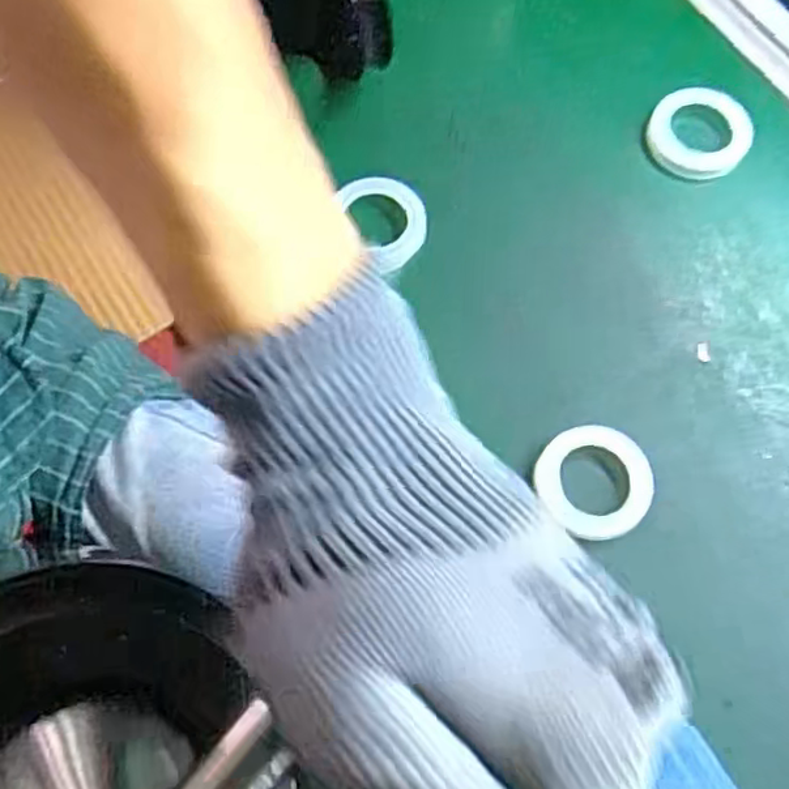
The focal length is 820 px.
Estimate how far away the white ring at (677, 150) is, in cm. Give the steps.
Opposite edges: (643, 133), (754, 133)
True size ~ 6.6 cm
Size in the image = 754 - 643 = 111 px
Depth = focal length * true size / size in the image = 820 * 6.6 / 111 = 48.8 cm
